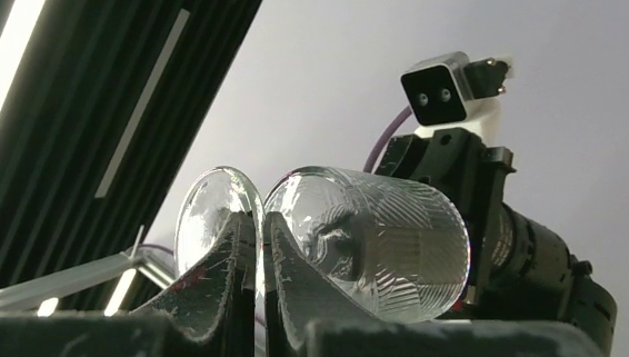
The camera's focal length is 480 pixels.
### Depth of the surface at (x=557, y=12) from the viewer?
752 millimetres

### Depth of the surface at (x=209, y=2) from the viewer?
2545 millimetres

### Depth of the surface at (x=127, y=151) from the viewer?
2600 millimetres

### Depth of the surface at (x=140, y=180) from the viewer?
2856 millimetres

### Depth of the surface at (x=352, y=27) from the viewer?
841 millimetres

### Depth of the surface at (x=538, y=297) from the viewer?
346 millimetres

